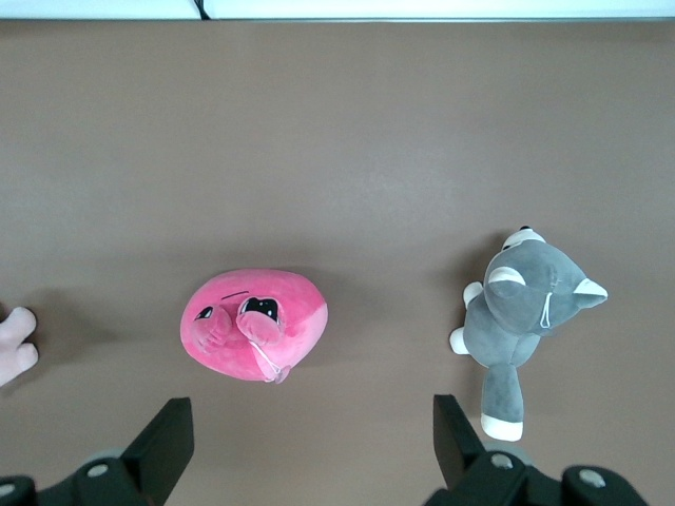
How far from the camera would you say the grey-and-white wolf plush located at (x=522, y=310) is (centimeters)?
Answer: Somewhere near 47.5 cm.
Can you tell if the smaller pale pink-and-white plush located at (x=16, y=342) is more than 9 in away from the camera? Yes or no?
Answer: yes
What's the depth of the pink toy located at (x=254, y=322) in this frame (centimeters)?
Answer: The pink toy located at (x=254, y=322) sits about 43.1 cm away.
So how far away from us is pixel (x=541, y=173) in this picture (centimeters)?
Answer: 59.9 cm.
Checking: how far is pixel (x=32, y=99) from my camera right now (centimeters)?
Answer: 58.1 cm from the camera.
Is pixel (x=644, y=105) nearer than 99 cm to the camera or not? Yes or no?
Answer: yes
